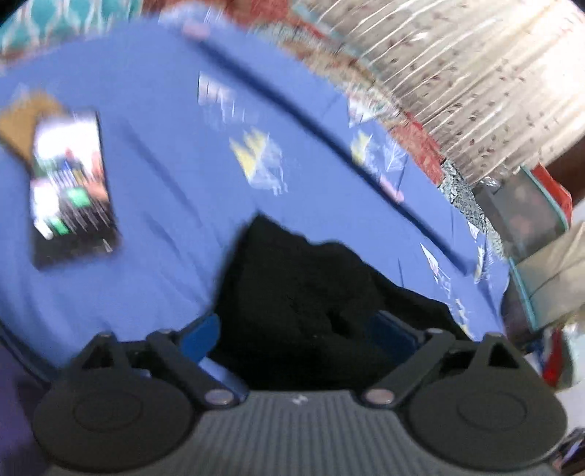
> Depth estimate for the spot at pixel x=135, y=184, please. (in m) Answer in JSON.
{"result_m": 0.200}
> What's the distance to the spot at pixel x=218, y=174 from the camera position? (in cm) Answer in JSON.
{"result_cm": 27.5}
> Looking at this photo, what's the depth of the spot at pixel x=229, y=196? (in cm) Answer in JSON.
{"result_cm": 27.0}
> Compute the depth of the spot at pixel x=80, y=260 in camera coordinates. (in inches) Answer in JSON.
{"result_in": 5.6}
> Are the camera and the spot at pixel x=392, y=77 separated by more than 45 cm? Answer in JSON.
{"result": true}
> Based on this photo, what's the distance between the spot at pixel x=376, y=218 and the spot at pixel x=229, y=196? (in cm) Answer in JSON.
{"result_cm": 32.2}
